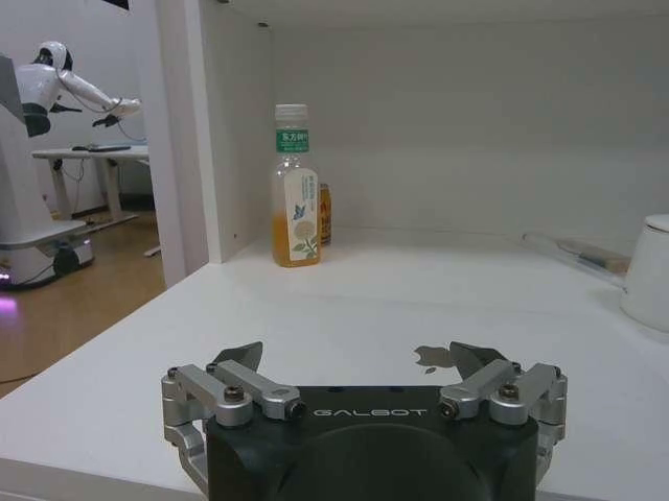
A grasp on the bottle at (296,211) requires a jaw opening of about 2.3 inches.
Along its longest axis, the bottle at (296,211) measures 7.9 inches.
Looking through the camera, the white pot is about 15.2 inches away.
Going straight from the white pot at (644,302) to the bottle at (296,211) covers 15.0 inches.
